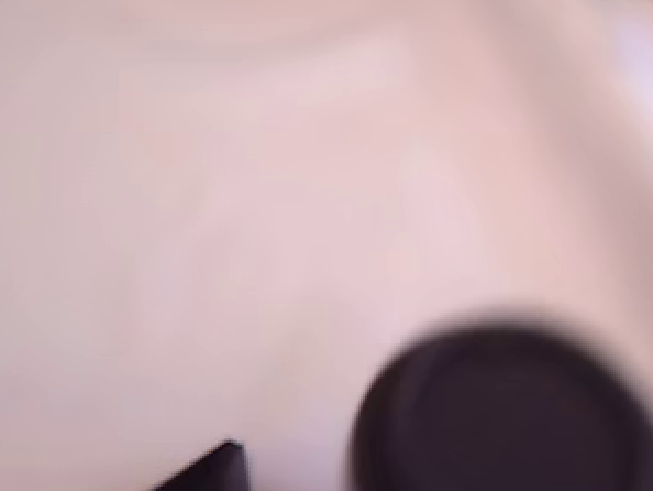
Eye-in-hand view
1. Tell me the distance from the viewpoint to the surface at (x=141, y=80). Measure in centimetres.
19.4 cm.
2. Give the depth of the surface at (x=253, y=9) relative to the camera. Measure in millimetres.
207 mm.
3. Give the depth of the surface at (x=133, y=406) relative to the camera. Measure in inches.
6.0 in.
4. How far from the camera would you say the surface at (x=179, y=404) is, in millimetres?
153 mm.
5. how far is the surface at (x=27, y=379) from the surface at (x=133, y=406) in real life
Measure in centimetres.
1.7 cm.
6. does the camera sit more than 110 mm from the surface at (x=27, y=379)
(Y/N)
Y.
